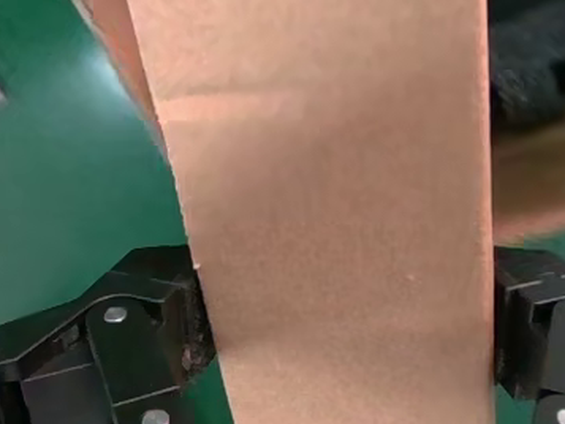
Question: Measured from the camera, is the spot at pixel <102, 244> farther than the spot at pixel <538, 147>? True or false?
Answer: true

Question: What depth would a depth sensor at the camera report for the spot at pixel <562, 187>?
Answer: Maybe 42.8 cm.

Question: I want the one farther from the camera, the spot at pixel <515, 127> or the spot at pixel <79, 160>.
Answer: the spot at pixel <79, 160>

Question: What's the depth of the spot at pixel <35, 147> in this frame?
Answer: I'd say 71.7 cm.

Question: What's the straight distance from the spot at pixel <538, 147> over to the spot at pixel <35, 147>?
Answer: I'd say 49.7 cm.

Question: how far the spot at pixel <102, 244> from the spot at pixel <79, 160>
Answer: Just about 11.1 cm.

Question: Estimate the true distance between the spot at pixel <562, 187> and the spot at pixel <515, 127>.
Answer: About 8.0 cm apart.

